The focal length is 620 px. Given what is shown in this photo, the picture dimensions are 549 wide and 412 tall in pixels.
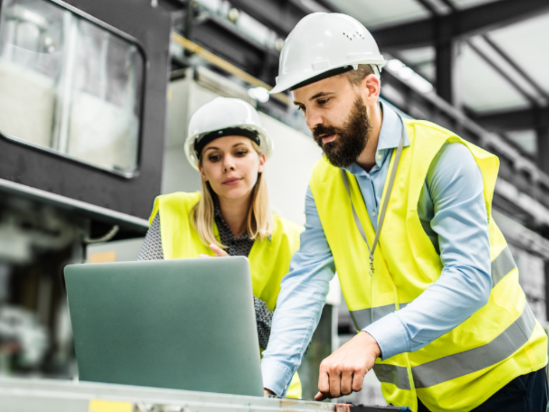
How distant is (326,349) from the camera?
2696 mm

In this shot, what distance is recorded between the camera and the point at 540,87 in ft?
25.9

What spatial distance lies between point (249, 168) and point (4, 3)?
2.90ft

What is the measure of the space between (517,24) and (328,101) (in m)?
4.49

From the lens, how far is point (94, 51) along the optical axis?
2.20 m

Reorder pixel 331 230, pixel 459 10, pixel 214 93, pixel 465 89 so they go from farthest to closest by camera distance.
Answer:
pixel 465 89 → pixel 459 10 → pixel 214 93 → pixel 331 230

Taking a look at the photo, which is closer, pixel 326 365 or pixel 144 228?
pixel 326 365

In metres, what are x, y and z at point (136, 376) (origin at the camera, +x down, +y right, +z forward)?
(0.29, -0.24, 1.08)

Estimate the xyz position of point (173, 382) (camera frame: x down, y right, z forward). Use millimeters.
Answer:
(293, -169, 1038)

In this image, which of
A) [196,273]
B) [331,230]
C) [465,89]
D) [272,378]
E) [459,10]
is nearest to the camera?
[196,273]

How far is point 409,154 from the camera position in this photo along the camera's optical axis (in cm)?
144

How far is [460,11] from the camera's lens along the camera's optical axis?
5.66m

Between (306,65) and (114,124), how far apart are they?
0.99 m

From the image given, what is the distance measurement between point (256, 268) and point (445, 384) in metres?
0.72

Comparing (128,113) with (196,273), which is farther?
(128,113)

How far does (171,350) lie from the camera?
1034 millimetres

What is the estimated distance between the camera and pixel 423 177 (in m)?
1.38

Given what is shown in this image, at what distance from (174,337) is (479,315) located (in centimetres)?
70

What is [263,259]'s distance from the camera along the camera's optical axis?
192 centimetres

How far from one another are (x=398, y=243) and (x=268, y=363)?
39 centimetres

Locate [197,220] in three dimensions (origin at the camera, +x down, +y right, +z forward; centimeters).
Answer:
(5, -24, 195)

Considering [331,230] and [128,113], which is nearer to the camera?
[331,230]

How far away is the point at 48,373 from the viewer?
347cm
